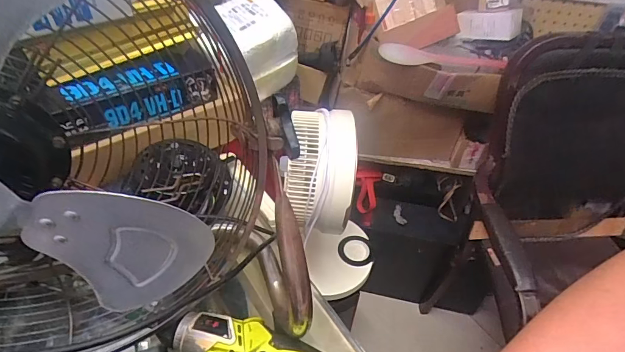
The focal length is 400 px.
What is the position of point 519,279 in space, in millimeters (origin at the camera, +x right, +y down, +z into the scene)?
(403, 201, 768)

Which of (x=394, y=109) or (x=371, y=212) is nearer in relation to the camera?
(x=394, y=109)

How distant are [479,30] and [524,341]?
0.875 meters

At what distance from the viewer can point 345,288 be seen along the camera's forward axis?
952 millimetres

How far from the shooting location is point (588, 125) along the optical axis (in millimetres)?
913

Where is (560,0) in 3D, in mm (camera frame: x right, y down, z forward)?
(659, -466, 1049)

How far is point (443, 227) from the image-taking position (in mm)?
1260

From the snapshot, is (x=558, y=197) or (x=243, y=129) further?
(x=558, y=197)

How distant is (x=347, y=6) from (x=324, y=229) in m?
0.620

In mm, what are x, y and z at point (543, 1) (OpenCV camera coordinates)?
(616, -465, 1054)

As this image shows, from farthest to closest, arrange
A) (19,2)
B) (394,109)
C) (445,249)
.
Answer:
1. (445,249)
2. (394,109)
3. (19,2)

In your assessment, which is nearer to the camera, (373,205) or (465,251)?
(465,251)

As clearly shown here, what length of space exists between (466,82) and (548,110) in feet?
0.619

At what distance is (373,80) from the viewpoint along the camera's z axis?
979mm

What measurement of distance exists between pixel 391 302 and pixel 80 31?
1333 millimetres

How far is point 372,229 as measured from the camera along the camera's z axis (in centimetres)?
125.1

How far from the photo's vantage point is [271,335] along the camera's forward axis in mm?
386

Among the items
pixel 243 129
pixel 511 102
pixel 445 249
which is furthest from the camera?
pixel 445 249

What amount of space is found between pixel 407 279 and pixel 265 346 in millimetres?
1065

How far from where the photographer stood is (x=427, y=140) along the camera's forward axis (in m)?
1.134

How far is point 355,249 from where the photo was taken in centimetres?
105.7

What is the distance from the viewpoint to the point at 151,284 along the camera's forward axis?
352 mm

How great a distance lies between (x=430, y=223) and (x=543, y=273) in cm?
33.6
